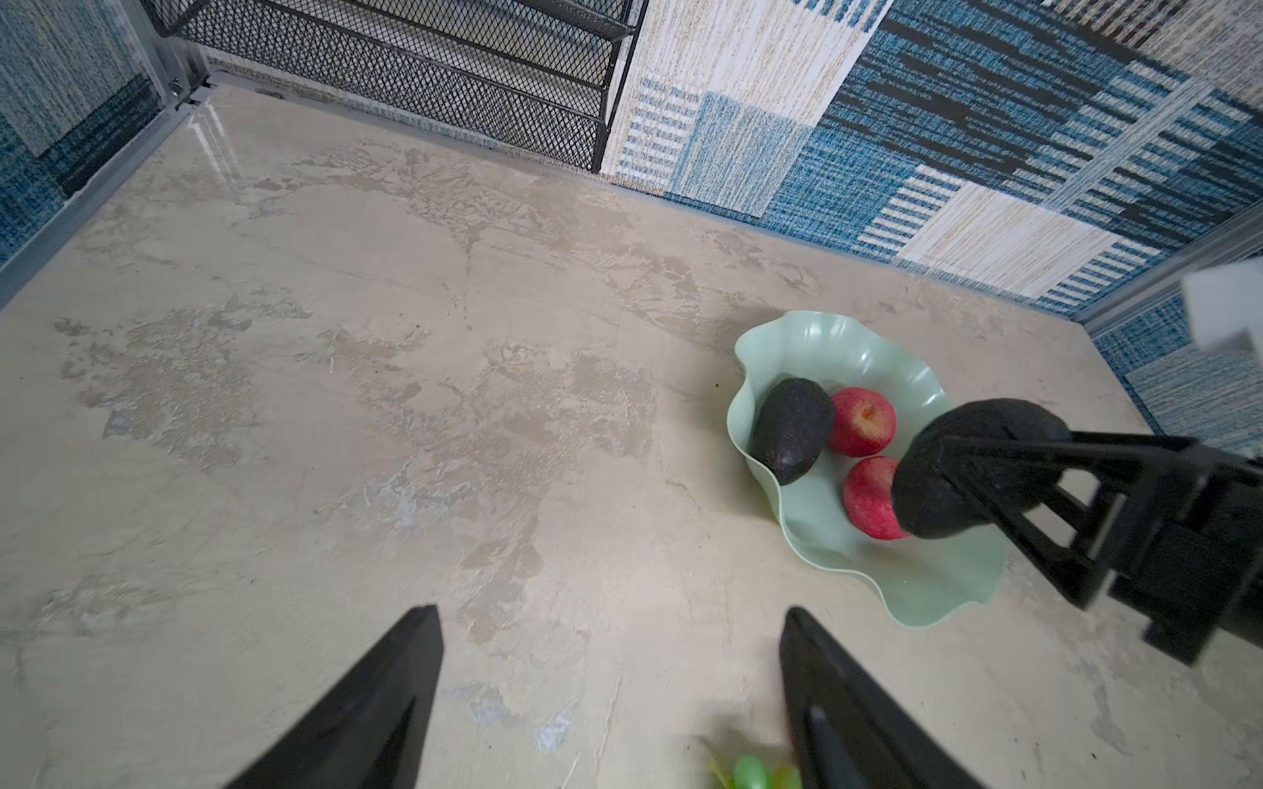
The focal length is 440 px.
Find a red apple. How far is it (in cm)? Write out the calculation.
Location: (866, 423)
Endpoints: (861, 456), (866, 388)
Apparent span = sqrt((866 - 861)**2 + (456 - 388)**2) = 68 px
True span ~ 5.3 cm
Distance from the camera = focal length * true span / apparent span = 440 * 5.3 / 68 = 34.3 cm
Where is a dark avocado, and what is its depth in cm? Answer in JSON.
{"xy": [796, 415], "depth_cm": 34.4}
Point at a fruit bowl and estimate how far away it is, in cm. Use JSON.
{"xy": [927, 576], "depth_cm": 32.1}
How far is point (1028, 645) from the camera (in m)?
0.352
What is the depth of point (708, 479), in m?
0.348
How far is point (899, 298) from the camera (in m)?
0.554
